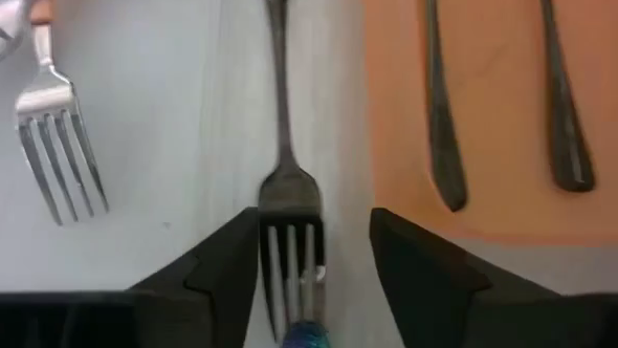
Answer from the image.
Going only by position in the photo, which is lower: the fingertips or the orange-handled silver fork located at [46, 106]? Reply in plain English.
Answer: The fingertips are lower in the photo.
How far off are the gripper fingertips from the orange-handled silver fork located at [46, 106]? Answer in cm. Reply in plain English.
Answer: Around 12.8 cm to the orange-handled silver fork located at [46, 106].
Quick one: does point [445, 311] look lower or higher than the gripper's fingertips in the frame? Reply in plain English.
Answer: Point [445, 311] is lower in the frame.
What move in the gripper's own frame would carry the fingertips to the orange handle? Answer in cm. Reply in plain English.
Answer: About 12.4 cm to the left, 6.7 cm up and 7.4 cm forward.
